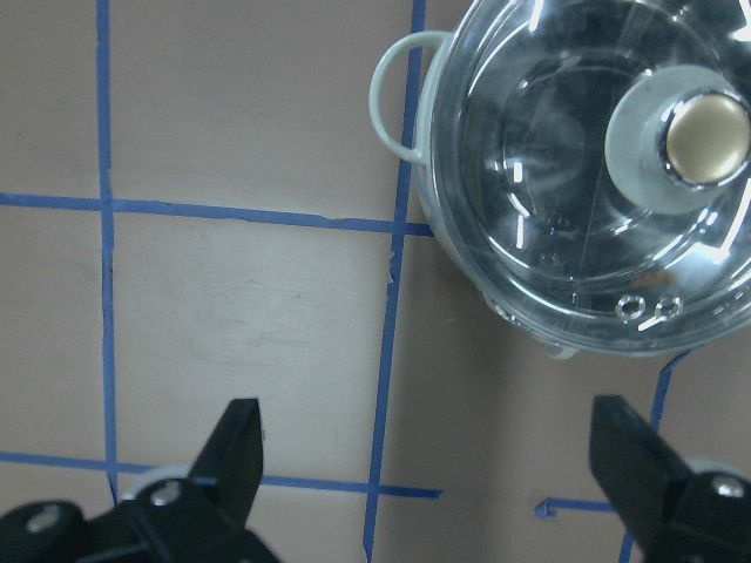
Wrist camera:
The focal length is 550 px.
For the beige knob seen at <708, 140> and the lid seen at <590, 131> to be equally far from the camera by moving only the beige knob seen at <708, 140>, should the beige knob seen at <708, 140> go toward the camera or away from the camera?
Away from the camera.
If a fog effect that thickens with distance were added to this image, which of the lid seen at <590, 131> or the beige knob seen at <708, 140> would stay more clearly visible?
The beige knob.
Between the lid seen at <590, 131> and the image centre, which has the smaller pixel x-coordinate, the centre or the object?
The centre.
